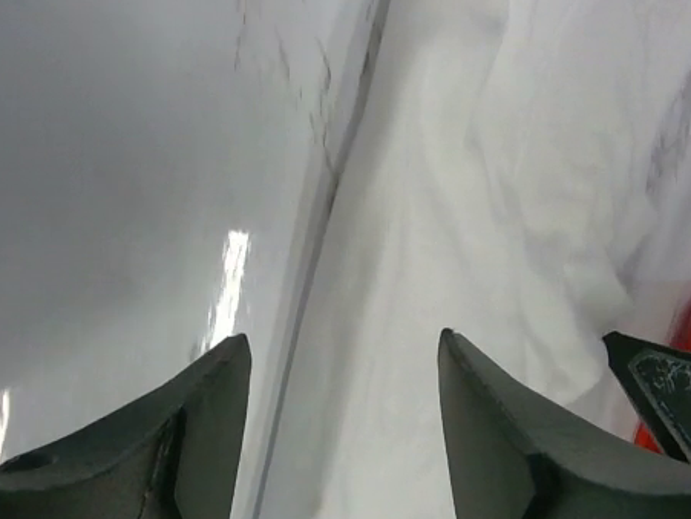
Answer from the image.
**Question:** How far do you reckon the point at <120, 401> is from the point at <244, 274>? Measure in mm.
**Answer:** Just about 48 mm.

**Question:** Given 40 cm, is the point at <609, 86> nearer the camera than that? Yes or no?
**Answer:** yes

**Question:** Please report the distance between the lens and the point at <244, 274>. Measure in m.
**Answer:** That's 0.176 m.

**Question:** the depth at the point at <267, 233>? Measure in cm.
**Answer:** Roughly 17.8 cm.

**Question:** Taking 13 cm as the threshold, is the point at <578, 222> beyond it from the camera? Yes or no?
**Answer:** yes

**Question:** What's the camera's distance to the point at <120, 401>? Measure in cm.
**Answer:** 15.9 cm or so.

